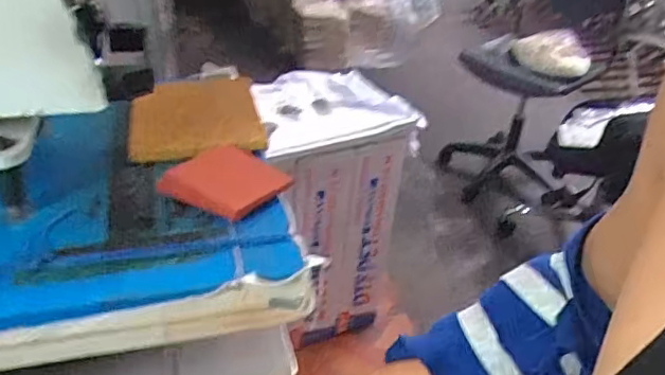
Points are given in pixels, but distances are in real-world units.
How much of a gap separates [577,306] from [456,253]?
181.3 centimetres

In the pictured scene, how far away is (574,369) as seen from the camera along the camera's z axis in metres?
0.379

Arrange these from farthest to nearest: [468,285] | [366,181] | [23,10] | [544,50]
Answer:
[544,50] > [468,285] > [366,181] > [23,10]

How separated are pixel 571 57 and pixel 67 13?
7.482 ft

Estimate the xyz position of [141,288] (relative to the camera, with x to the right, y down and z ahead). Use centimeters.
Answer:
(-14.3, 7.5, 45.4)

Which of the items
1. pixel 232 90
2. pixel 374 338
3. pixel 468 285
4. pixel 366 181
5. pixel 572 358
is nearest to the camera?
pixel 572 358

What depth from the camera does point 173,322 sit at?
0.464 meters

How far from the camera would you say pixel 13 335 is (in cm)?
42.8

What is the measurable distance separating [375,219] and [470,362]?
1250 mm

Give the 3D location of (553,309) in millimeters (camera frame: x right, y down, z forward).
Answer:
(141, 78, 388)

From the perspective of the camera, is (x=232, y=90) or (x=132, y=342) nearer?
(x=132, y=342)

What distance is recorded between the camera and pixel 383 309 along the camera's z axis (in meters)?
1.875

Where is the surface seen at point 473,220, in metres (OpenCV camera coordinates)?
(0.592, 0.140, 2.545)

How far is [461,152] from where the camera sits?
282.0 centimetres

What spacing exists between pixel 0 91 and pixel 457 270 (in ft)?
6.006

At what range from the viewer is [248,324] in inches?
19.20

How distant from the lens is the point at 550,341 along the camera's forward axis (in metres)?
0.382

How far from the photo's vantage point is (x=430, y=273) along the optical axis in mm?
2010

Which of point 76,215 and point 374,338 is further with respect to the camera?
point 374,338

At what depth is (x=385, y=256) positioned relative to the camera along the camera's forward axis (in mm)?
1783

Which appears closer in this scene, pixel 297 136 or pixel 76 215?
pixel 76 215

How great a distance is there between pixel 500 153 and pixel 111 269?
7.941ft

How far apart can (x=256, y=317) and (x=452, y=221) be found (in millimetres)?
2080
